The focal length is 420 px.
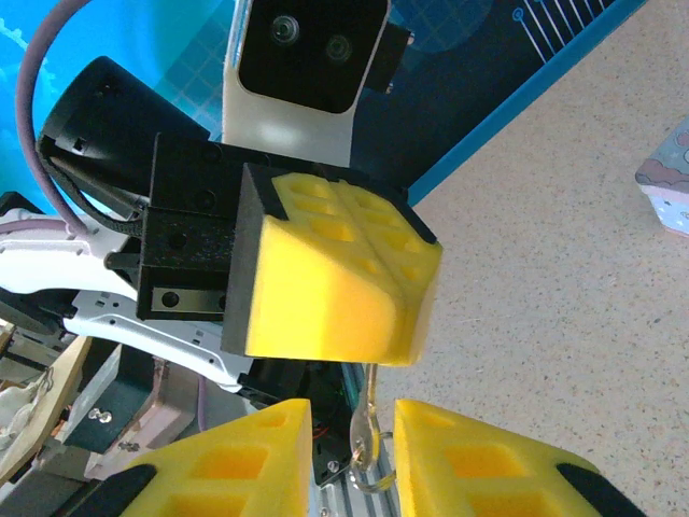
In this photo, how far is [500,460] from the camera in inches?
2.73

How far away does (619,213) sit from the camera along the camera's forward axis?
1.440 ft

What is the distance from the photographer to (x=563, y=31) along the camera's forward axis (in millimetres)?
673

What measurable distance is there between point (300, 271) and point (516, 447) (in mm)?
52

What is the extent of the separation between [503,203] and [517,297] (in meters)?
0.157

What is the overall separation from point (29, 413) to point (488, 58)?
2232 mm

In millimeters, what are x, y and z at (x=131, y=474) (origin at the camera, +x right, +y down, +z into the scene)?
(-32, 32, 62)

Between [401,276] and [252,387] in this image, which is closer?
[401,276]

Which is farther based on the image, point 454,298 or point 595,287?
point 454,298

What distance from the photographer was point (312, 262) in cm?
8.9

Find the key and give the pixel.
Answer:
[361, 436]

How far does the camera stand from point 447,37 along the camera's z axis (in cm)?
64.4

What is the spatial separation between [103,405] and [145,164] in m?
0.738

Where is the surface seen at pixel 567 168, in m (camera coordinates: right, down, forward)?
(0.278, -0.118, 0.524)

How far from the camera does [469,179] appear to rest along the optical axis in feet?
2.124

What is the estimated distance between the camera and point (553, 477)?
60 millimetres

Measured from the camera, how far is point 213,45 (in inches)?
22.10

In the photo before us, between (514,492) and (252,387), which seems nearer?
(514,492)
